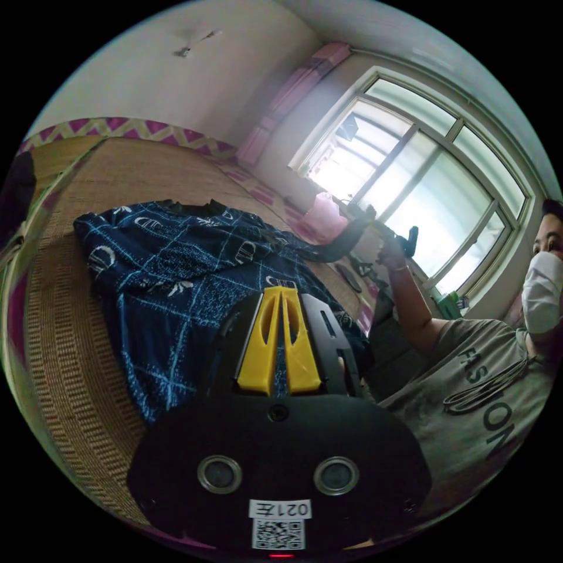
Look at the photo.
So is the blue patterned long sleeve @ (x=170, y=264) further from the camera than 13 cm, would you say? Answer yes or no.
Yes.
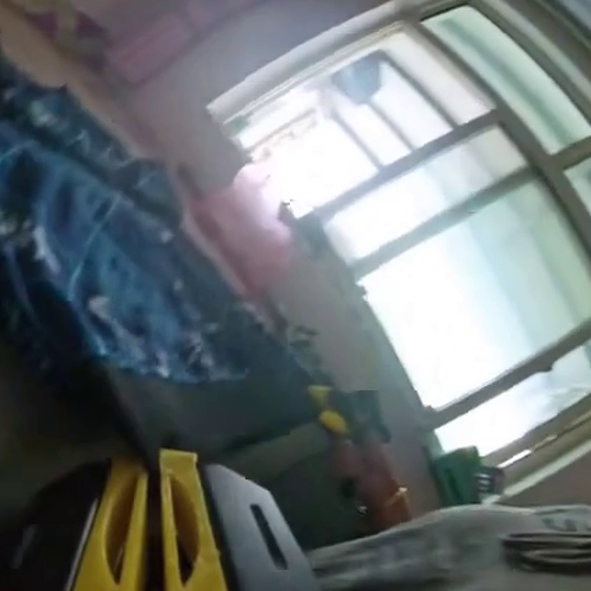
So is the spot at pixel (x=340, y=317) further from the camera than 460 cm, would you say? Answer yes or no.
No.
